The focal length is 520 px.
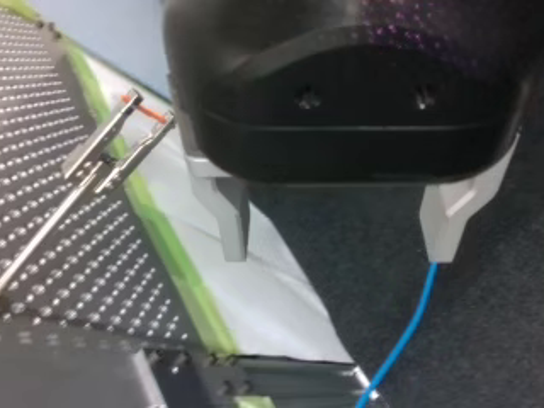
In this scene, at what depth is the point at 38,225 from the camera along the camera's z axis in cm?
43.3

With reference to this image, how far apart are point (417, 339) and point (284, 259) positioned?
0.259 meters

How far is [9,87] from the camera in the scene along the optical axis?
0.586 metres

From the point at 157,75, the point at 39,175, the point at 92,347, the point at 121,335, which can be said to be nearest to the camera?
the point at 92,347

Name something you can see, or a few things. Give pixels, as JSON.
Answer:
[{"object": "orange-tipped clip", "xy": [131, 128]}, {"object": "cable", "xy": [412, 327]}]

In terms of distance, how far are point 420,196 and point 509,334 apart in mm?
247

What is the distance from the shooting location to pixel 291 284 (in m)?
0.808

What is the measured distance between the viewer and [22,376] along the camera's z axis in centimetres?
30.8

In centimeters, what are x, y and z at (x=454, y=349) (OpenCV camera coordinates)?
(24.8, 19.7, 68.5)

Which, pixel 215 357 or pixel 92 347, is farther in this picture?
pixel 215 357

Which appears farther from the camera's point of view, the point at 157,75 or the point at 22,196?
the point at 157,75

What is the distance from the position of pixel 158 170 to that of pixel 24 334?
16.59 inches

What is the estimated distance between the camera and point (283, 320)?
651 millimetres

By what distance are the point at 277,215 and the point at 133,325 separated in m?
0.575

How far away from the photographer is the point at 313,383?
594 millimetres

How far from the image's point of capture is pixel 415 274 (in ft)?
2.445

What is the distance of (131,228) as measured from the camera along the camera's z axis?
54.2 centimetres

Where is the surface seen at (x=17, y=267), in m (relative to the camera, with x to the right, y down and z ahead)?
(-0.153, 0.039, 0.321)
